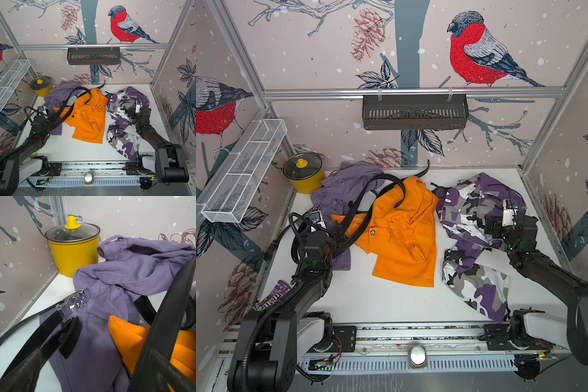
- State the gripper-frame displacement from the fingertips to the lilac garment near (124,272). Use millimetres. Digits only. Use signs: + is right and down and forward.
= [+69, -12, +180]
- Am I to the right of the silver buckle near (74,301), meaning I should slide left?
= Yes.
- distance from camera to the silver buckle near (74,301), in millimetres? Digits only.
= 252
